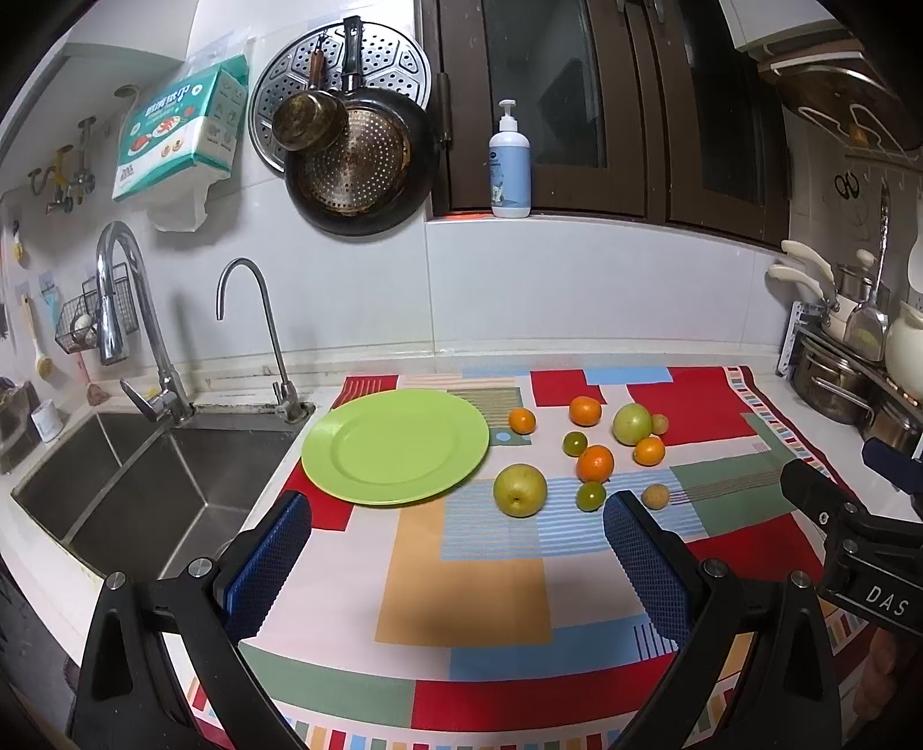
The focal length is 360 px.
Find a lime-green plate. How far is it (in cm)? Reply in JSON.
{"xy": [392, 446], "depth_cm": 41.5}
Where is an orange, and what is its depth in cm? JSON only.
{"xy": [594, 464], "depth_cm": 32.7}
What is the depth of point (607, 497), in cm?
32.5
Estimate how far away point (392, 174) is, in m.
0.395
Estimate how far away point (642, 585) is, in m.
0.075
